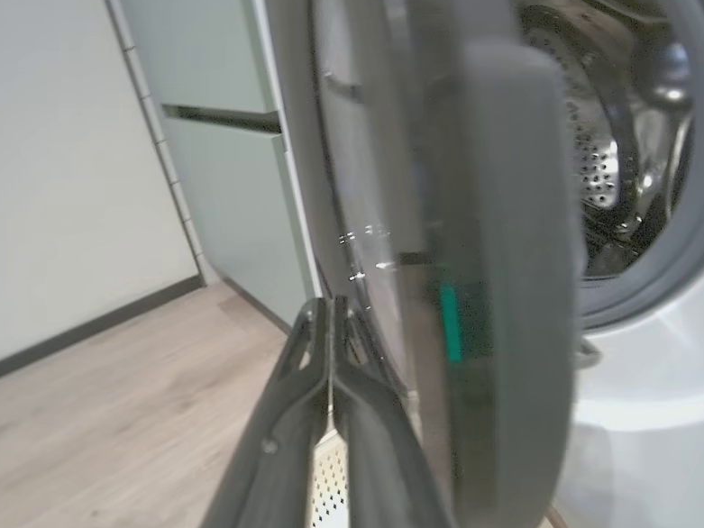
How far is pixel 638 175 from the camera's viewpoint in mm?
274

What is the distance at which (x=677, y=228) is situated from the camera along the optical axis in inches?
10.46

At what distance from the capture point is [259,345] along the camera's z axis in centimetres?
99.7

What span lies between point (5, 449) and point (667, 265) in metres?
1.056

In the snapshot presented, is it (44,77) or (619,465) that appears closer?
(619,465)

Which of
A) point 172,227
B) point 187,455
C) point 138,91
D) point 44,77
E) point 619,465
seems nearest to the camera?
point 619,465

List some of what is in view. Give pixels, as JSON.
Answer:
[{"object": "steel drum", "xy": [598, 110]}]

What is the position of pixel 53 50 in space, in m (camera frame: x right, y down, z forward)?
(-0.680, -0.488, 0.949)

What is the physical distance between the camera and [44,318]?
1.089m

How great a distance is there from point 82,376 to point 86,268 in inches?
11.59

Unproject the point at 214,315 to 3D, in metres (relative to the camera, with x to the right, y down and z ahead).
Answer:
(-0.360, 0.138, 1.144)

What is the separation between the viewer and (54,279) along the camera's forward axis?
3.545 ft

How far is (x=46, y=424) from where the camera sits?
2.768 ft

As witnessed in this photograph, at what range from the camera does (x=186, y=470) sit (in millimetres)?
713

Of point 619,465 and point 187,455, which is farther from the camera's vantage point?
point 187,455

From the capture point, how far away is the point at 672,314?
287mm

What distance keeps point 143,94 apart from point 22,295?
0.584m

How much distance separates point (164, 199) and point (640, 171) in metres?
1.156
